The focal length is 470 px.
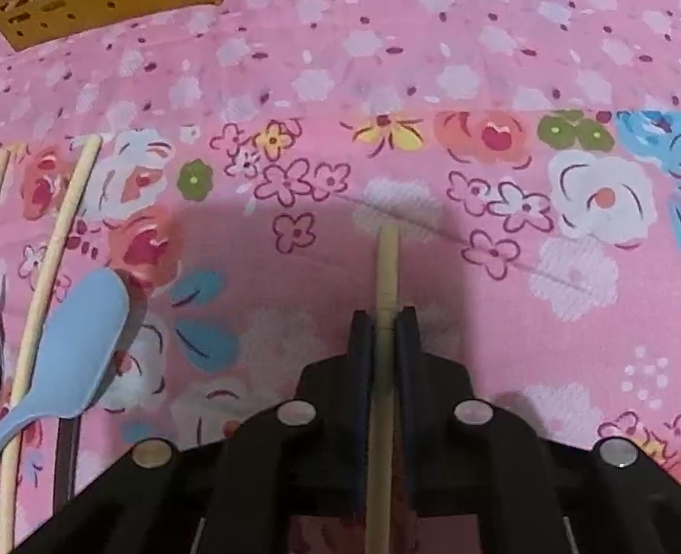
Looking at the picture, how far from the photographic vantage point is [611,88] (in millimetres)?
141

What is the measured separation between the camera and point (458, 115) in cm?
14.5

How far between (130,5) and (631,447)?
0.845 feet

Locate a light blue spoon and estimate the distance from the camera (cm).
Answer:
(75, 348), 13.0 cm

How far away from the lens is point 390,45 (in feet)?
0.528

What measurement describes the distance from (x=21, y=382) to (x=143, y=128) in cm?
10.7

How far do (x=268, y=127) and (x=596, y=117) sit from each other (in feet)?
0.377

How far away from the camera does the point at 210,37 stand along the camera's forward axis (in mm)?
178

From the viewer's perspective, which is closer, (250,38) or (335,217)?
(335,217)

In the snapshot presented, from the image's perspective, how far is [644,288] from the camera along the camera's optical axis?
117 mm

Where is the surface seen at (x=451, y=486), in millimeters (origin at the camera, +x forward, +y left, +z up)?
(66, -16, -33)

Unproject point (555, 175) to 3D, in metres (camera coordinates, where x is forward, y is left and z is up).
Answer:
(0.133, -0.067, 0.030)

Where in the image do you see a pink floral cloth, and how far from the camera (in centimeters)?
[532,4], 16.0 centimeters

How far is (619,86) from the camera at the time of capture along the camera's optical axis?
0.462ft

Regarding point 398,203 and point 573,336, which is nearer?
point 573,336

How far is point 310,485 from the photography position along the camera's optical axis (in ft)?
0.221

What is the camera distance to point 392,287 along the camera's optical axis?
0.128 m

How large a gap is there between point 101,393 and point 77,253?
0.052 meters

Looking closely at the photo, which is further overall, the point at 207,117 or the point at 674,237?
the point at 207,117
